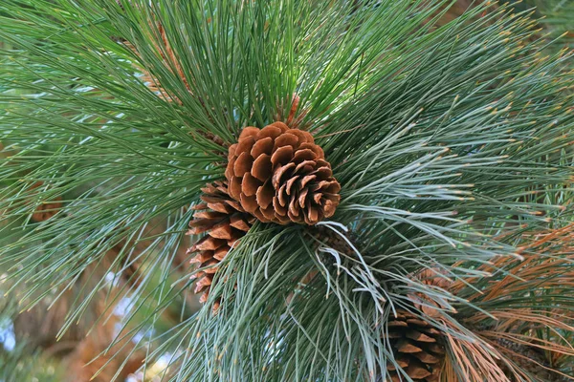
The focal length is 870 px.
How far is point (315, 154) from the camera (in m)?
0.614
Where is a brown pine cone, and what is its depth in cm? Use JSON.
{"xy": [216, 231], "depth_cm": 63.3}
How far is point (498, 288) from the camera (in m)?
0.653
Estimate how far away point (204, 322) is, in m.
0.606
